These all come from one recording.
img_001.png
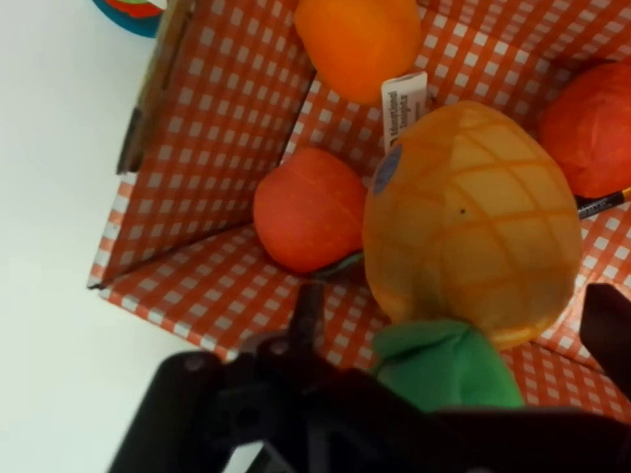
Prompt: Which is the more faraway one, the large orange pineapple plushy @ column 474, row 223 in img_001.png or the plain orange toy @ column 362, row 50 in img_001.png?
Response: the plain orange toy

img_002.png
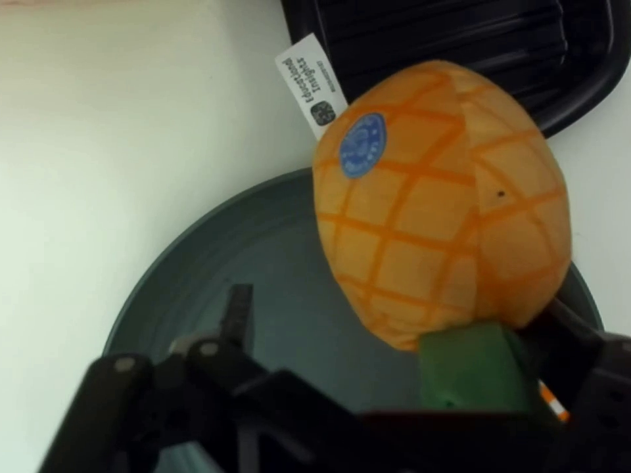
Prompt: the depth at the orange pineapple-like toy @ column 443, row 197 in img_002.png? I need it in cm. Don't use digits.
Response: twelve centimetres

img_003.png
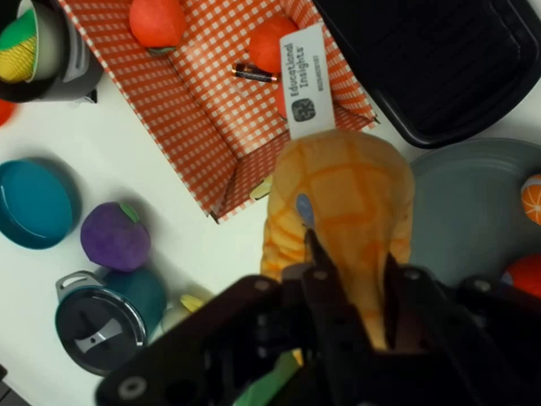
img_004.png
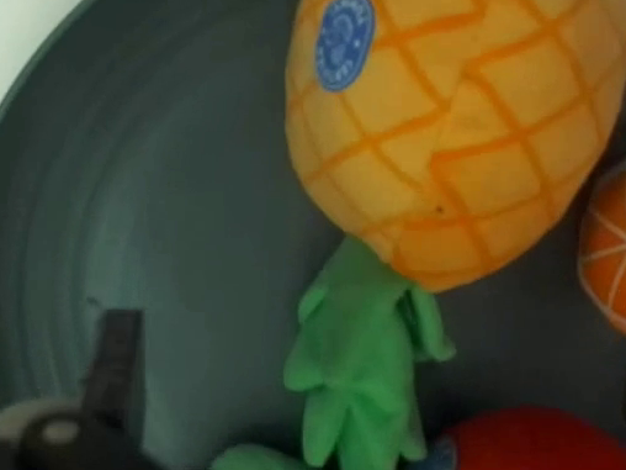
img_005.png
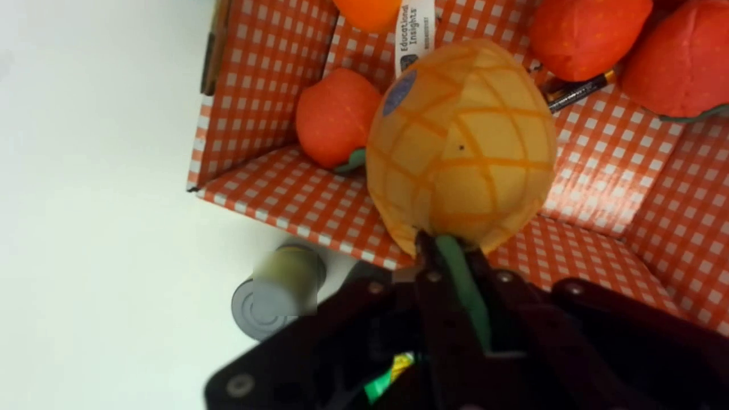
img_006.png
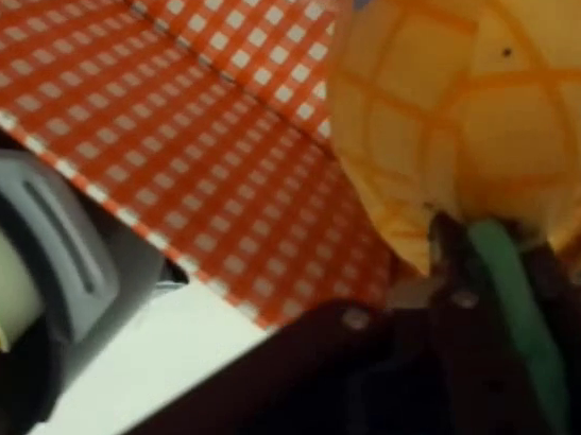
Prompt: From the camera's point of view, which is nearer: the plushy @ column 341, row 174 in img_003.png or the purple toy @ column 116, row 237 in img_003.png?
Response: the plushy

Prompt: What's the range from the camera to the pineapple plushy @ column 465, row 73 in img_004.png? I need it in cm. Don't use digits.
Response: nineteen centimetres

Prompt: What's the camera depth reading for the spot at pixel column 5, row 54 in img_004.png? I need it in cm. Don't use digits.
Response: twenty-seven centimetres

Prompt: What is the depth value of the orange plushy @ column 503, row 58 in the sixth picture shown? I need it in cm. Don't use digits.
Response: fourteen centimetres

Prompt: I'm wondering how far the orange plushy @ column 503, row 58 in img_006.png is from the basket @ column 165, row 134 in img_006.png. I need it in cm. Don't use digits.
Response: fourteen centimetres

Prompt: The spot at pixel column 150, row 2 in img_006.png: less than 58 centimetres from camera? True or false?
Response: true

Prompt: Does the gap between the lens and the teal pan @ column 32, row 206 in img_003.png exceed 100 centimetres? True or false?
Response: false

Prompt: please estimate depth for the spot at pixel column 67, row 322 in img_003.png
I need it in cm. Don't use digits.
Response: forty-seven centimetres

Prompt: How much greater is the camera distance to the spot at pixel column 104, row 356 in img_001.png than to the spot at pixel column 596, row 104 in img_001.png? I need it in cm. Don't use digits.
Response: twelve centimetres

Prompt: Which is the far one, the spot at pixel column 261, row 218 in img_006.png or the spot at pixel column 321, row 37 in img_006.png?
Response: the spot at pixel column 321, row 37 in img_006.png

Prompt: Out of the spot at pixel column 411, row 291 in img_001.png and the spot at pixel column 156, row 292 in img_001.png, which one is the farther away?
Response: the spot at pixel column 156, row 292 in img_001.png

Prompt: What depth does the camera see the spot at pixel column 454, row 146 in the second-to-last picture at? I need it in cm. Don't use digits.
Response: fourteen centimetres

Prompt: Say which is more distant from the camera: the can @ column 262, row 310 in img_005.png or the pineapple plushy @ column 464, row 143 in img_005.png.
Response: the can

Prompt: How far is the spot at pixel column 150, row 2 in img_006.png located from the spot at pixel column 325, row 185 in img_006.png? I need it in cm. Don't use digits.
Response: ten centimetres

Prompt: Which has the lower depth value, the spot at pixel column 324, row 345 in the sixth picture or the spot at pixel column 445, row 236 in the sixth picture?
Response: the spot at pixel column 324, row 345 in the sixth picture

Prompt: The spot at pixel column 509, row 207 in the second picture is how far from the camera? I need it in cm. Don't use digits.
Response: twelve centimetres

